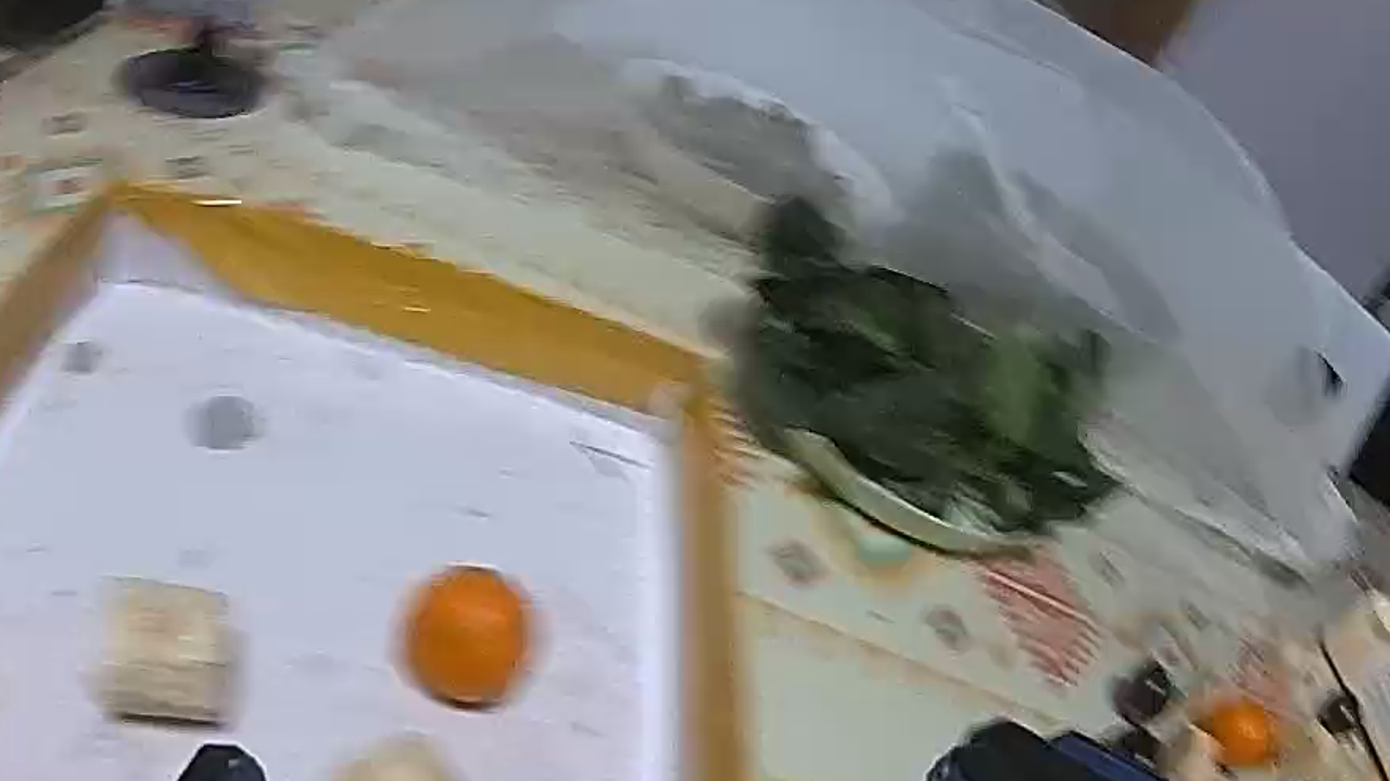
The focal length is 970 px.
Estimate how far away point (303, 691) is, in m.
0.244
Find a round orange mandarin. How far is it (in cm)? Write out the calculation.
Position in the image: (467, 636)
Edge pixels: (456, 707), (479, 569)
Span in the image = √((479 - 456)² + (707 - 569)²) = 140 px
Real span ≈ 3.7 cm
Depth = focal length · real span / span in the image = 970 · 3.7 / 140 = 25.6 cm
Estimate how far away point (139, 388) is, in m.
0.291
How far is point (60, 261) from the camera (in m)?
0.275
